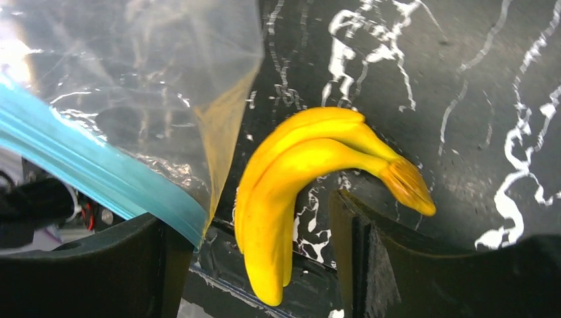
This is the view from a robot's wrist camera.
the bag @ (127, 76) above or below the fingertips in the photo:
Above.
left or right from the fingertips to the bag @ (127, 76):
Left.
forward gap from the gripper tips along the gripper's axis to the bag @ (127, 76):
172 mm.
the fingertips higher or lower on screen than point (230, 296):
Higher.
